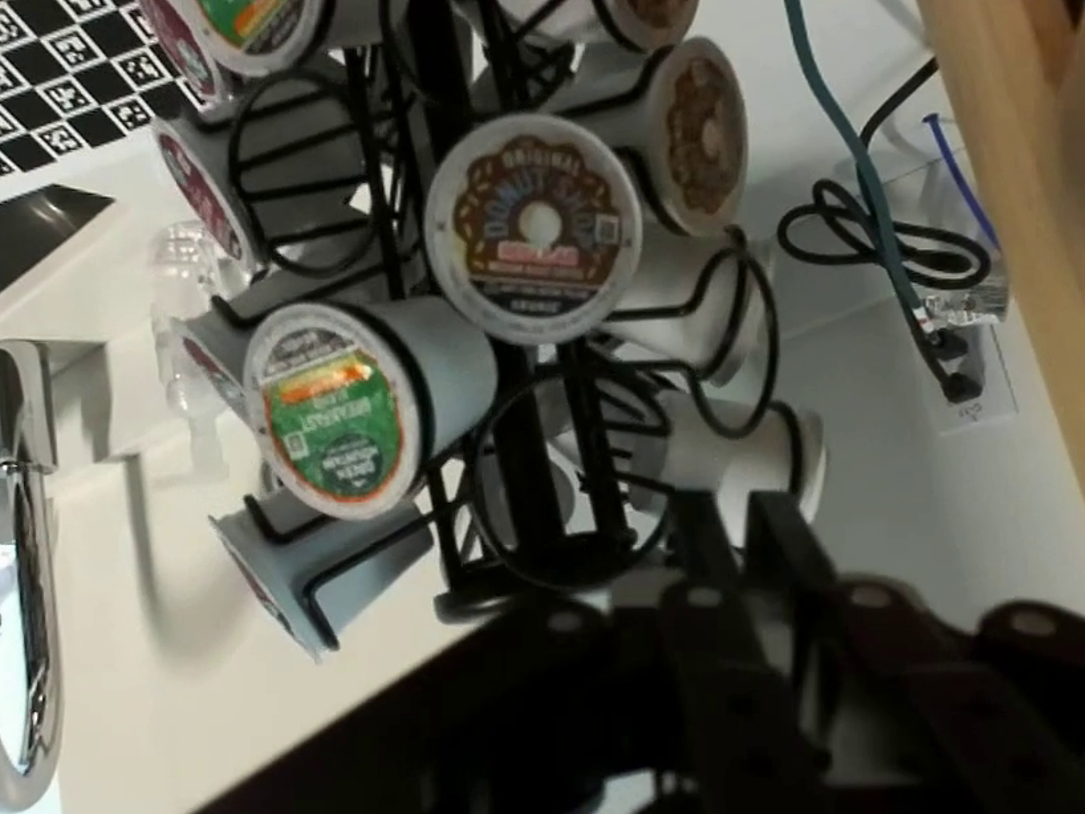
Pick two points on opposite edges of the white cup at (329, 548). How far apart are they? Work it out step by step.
Real span ≈ 3.6 cm
Edge pixels: (274, 493), (377, 596)
Span in pixels = √((377 - 274)² + (596 - 493)²) = 146 px
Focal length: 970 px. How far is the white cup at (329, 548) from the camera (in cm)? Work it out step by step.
Distance = focal length · real span / span in pixels = 970 · 3.6 / 146 = 23.9 cm
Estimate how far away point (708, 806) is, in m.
0.08
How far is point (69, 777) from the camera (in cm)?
89.6
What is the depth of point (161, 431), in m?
0.81
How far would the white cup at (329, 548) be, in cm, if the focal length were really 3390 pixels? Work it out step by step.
Distance = focal length · real span / span in pixels = 3390 · 3.6 / 146 = 83.6 cm
